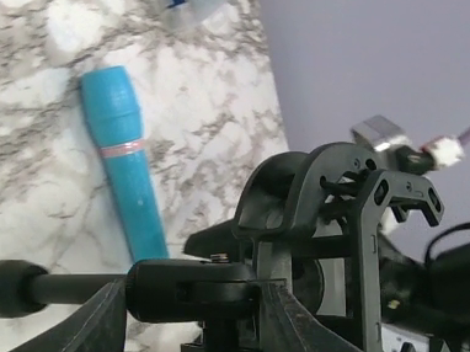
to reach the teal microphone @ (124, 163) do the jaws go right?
No
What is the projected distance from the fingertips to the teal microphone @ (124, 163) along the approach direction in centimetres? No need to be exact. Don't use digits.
Twenty-three centimetres
